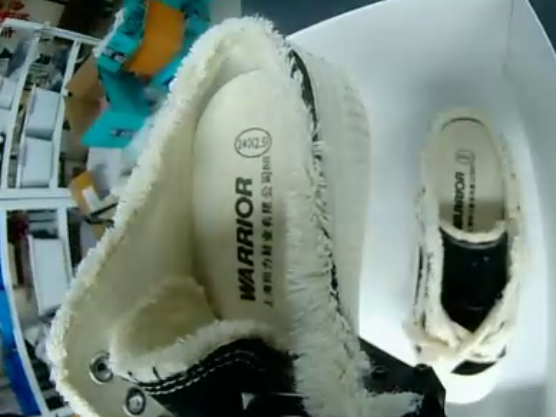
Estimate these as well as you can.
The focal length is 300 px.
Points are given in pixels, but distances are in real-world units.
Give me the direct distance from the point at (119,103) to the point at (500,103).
160.0 centimetres.
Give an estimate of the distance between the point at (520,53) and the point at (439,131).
10.0 centimetres.
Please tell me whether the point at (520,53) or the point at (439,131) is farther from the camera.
The point at (439,131).
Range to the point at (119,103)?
135.1 centimetres.
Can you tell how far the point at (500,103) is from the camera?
21.8 centimetres.
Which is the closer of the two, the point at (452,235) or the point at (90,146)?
The point at (452,235).
